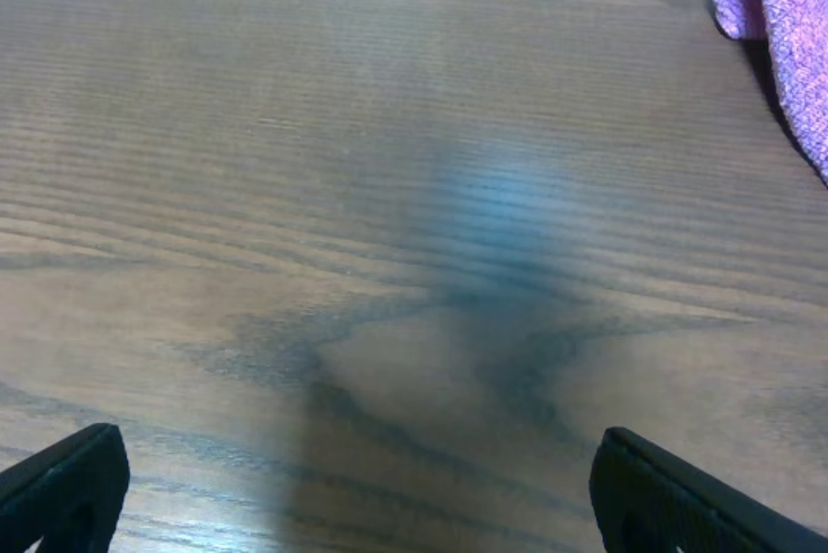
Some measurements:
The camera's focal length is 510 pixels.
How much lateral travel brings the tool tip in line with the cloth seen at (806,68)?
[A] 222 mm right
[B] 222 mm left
[A]

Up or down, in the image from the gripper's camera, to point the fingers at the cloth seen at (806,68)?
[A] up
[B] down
[A]

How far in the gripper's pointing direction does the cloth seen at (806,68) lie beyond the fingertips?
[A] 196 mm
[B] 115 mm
[A]

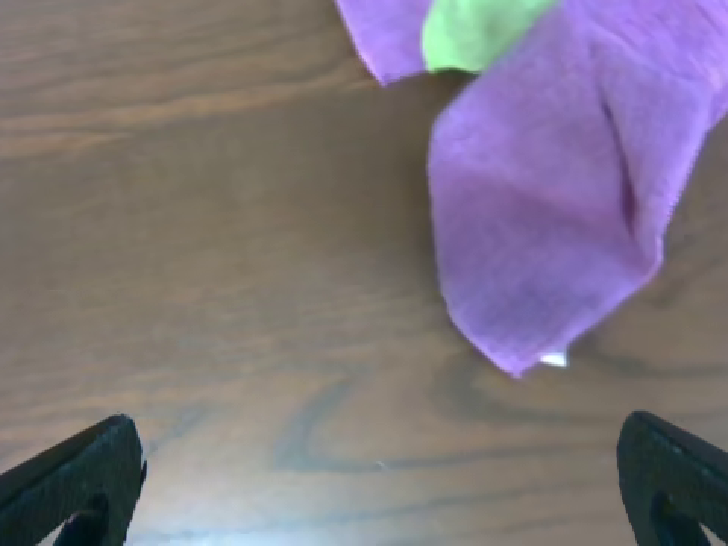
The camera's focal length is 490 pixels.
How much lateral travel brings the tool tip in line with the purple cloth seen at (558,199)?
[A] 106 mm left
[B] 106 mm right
[B]

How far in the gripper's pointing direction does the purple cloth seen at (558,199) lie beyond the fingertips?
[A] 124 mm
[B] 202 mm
[B]

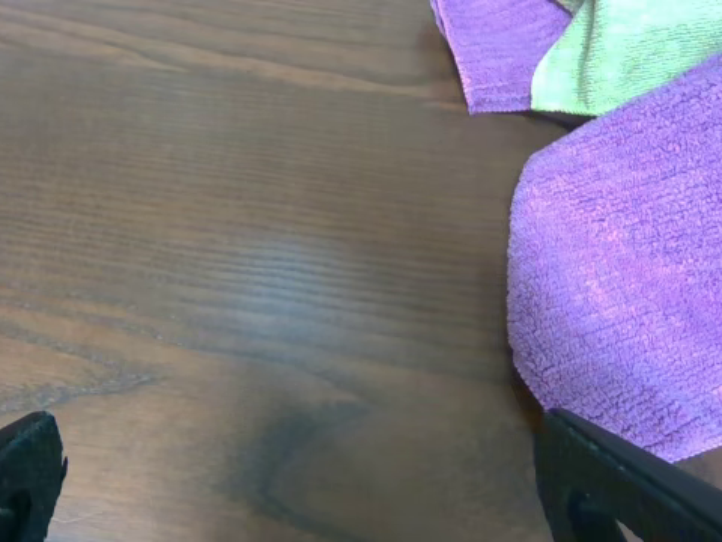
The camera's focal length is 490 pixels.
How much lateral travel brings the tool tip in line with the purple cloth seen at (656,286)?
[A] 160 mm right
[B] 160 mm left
[A]

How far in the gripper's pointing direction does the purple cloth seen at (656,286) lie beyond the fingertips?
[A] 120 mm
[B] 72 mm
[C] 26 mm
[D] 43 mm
[A]

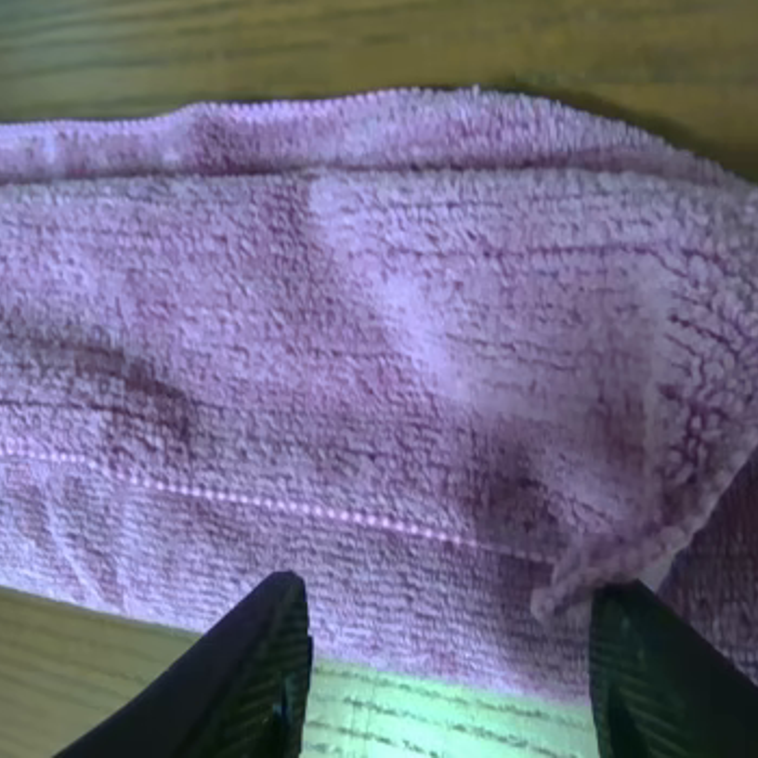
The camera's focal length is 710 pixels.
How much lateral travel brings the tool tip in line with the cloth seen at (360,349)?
15 mm left

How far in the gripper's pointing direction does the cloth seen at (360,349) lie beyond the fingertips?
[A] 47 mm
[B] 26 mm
[A]

